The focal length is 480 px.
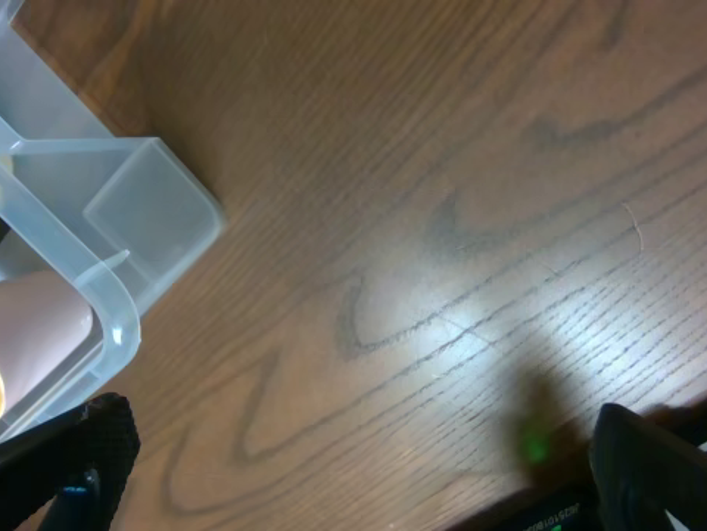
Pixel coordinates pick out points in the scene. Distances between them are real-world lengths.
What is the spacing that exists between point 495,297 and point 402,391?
3.57 inches

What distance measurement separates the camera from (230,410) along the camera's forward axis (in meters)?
0.352

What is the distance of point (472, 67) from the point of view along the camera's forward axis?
9.51 inches

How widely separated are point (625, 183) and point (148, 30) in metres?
0.271

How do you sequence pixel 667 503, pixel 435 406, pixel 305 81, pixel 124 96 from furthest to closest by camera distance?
pixel 435 406 → pixel 124 96 → pixel 305 81 → pixel 667 503

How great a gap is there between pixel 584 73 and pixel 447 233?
10.6 cm

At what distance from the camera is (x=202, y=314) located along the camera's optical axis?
0.326m

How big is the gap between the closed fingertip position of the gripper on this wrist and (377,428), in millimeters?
254

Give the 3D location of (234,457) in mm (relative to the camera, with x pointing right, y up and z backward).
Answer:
(-91, -148, -369)

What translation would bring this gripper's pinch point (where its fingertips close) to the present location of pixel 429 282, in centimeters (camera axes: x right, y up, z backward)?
(4.5, 2.4, -19.3)

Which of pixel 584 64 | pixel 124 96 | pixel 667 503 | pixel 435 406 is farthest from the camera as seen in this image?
pixel 435 406

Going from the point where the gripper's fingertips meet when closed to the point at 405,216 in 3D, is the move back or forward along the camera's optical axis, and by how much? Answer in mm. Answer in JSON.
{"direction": "forward", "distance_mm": 181}

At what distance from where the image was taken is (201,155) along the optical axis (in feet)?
0.931

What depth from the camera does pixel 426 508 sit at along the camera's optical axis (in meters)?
0.354

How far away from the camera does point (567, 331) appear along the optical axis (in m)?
0.285

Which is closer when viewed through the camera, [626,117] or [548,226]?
[626,117]

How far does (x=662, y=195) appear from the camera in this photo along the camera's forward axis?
0.248 meters

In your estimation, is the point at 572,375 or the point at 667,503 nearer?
the point at 667,503

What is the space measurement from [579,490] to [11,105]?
0.441m

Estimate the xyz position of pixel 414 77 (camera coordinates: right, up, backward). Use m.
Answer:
(0.032, 0.098, -0.248)

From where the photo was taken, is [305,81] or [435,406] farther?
[435,406]

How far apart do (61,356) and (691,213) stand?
0.366 m

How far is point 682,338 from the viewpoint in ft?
0.899

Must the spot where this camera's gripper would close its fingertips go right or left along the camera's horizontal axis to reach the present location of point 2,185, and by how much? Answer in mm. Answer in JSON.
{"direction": "left", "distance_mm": 114}

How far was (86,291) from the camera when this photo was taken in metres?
0.158

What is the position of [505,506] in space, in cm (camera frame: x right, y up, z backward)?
(11.0, -17.3, -34.1)

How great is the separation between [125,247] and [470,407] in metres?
0.250
